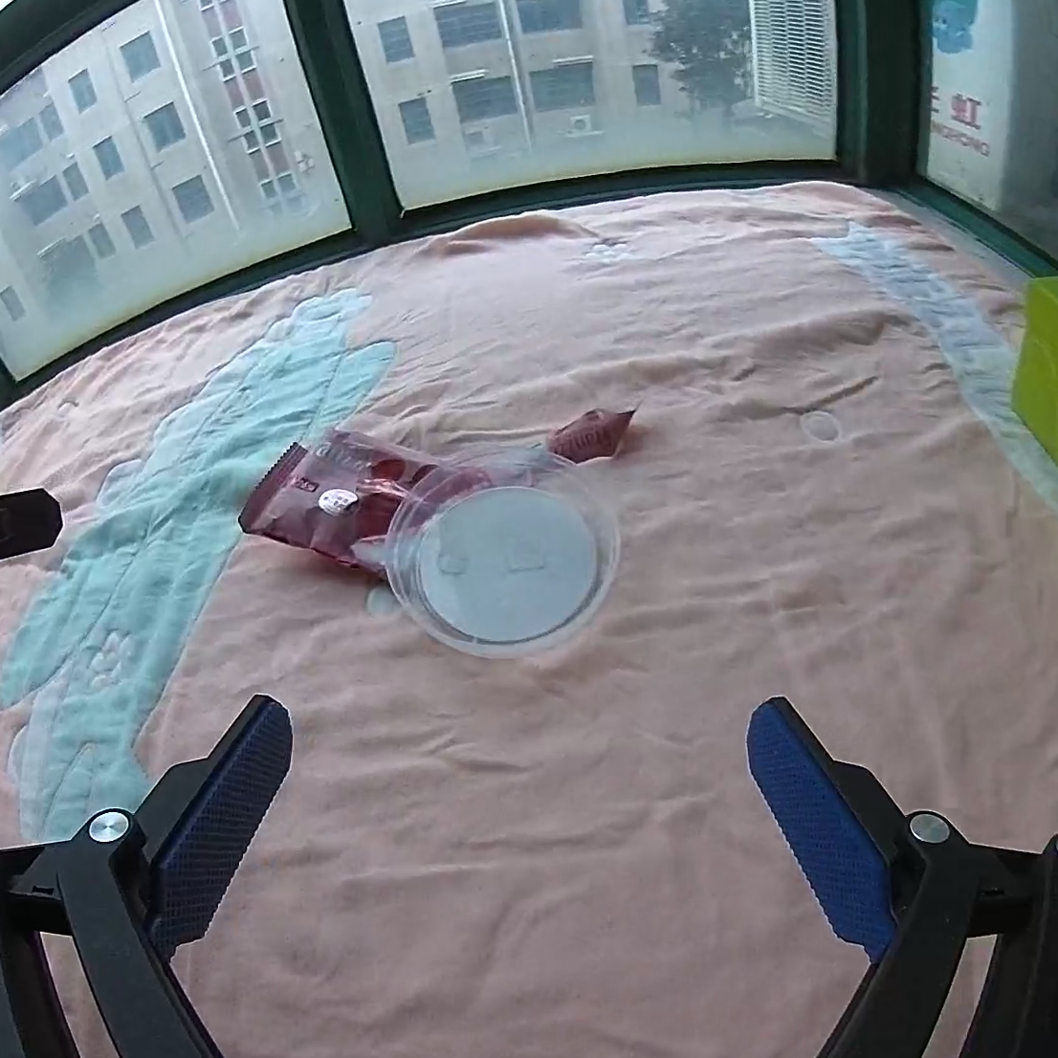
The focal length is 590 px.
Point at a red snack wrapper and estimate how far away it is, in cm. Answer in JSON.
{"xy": [332, 500], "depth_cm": 26.9}
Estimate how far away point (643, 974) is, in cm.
13.9
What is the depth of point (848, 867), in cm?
6.7
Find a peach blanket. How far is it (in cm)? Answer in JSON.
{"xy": [515, 829], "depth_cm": 18.0}
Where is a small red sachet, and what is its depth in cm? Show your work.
Location: (591, 432)
Opposite edges: (546, 444), (628, 428)
Size in the image = sqrt((628 - 546)**2 + (444 - 428)**2) = 84 px
Real size ~ 4.2 cm
Distance = focal length * real size / size in the image = 590 * 4.2 / 84 = 29.5 cm
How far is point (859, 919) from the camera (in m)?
0.060
